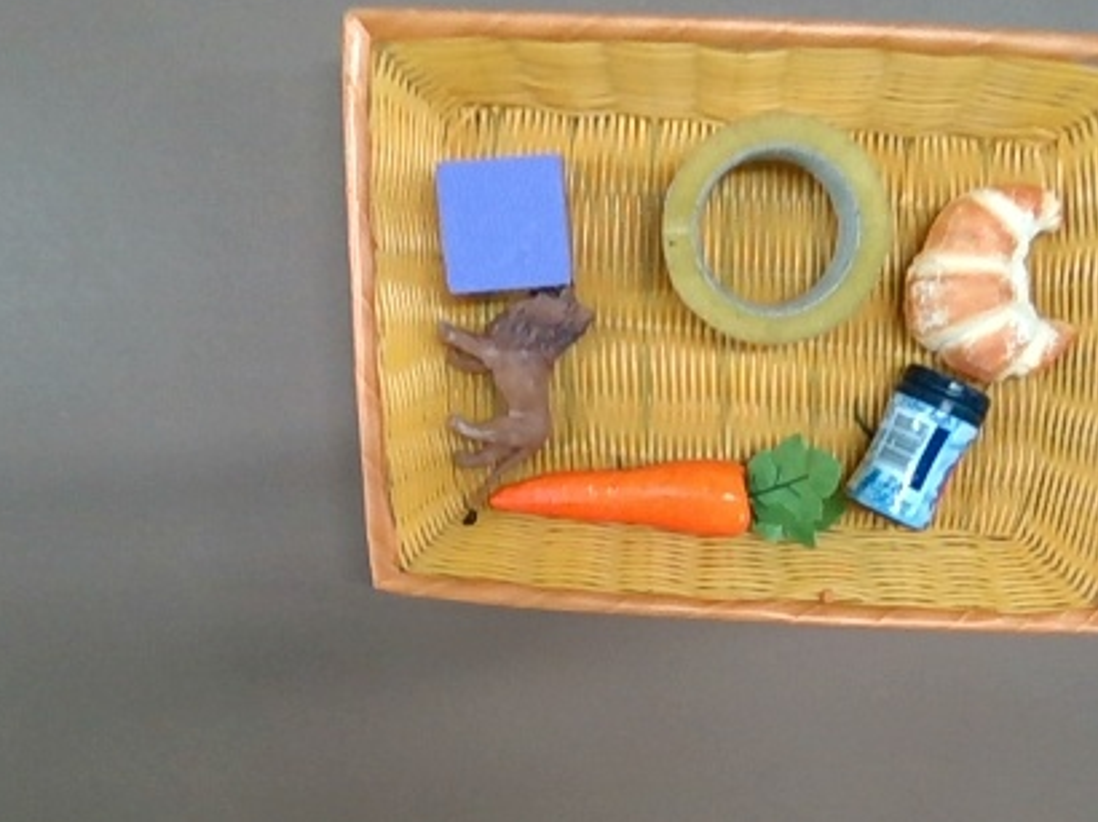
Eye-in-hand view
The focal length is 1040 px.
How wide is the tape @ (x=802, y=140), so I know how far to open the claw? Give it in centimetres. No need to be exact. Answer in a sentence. The true width of the tape @ (x=802, y=140) is 11 centimetres.
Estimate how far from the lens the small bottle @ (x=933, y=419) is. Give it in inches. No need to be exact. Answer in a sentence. The small bottle @ (x=933, y=419) has a depth from the camera of 21 inches.
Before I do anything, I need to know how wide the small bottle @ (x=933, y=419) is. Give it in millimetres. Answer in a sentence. A grasp on the small bottle @ (x=933, y=419) requires a jaw opening of about 42 millimetres.
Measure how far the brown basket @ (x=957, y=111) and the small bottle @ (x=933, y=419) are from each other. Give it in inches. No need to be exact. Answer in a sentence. In the real scene, the brown basket @ (x=957, y=111) and the small bottle @ (x=933, y=419) are separated by 6 inches, point to point.
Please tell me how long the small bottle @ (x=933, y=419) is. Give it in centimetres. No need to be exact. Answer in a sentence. In real life, the small bottle @ (x=933, y=419) is about 8 centimetres long.
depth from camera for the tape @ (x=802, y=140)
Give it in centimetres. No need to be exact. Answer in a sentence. Looking through the camera, the tape @ (x=802, y=140) is about 50 centimetres away.
